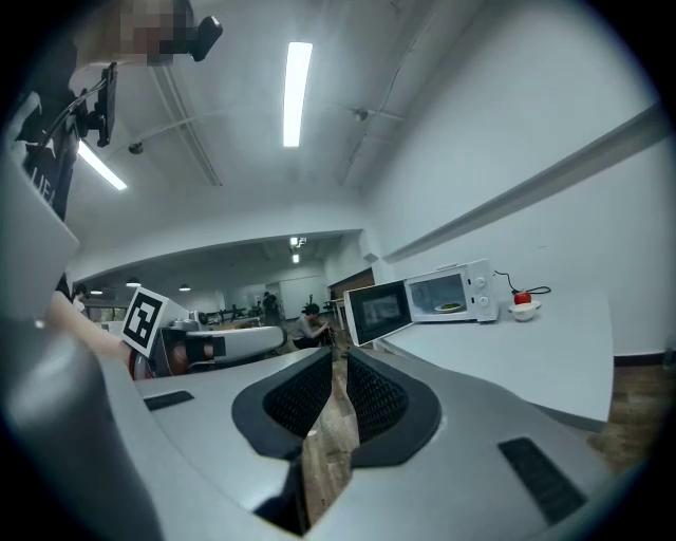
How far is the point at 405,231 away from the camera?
7.166ft

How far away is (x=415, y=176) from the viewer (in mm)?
1759

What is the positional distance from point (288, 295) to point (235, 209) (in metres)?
2.488

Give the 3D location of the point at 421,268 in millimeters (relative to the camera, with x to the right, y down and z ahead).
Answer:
(1192, -1, 2117)

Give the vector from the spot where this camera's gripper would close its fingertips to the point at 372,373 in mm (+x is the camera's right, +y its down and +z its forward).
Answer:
(25, 3, -31)

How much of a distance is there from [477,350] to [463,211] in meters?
1.478

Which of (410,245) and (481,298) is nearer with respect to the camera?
(481,298)

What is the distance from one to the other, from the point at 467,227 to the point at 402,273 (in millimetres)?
1310

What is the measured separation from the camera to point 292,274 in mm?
4286

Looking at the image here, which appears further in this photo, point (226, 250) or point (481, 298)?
point (226, 250)

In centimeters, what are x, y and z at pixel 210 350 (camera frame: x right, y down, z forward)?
(-12.1, 7.8, 11.9)

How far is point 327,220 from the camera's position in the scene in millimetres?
2868

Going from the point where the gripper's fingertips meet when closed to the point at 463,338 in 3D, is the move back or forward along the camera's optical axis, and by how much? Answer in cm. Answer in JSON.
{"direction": "forward", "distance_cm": 34.5}

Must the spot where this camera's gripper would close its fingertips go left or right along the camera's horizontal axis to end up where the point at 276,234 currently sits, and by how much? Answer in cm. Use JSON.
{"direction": "left", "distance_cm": 104.1}

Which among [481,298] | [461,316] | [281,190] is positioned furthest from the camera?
[281,190]

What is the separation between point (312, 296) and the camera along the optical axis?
14.147 feet

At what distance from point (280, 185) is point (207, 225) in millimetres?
1519

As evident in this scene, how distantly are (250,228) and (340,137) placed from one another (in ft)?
6.802

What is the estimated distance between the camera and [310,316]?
2556mm

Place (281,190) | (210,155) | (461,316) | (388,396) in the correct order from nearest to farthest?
(388,396) → (461,316) → (210,155) → (281,190)

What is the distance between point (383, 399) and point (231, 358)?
13.9cm

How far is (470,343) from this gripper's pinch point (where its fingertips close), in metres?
0.553

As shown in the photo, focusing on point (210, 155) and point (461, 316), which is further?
point (210, 155)

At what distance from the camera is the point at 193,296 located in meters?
3.451

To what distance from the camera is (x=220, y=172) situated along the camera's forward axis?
221.2 centimetres

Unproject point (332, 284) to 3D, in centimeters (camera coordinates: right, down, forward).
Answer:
(-15.5, 43.8, 439.7)

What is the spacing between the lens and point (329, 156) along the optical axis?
2.444 meters
